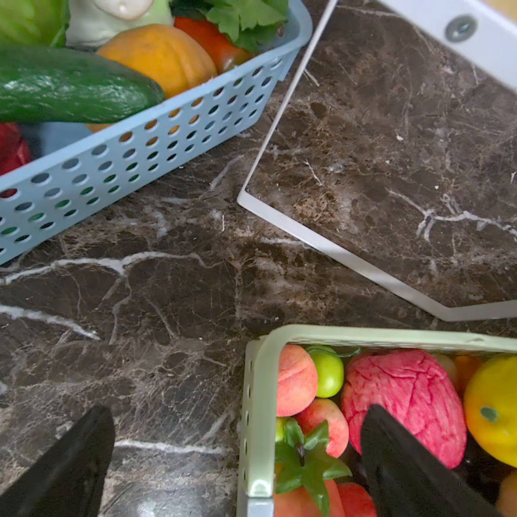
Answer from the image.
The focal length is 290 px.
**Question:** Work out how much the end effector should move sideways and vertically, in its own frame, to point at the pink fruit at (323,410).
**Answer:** Right by 5.6 centimetres and down by 7.1 centimetres

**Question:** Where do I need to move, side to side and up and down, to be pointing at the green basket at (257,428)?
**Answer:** Right by 1.0 centimetres and down by 2.6 centimetres

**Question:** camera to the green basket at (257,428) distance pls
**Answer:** 12.2 centimetres

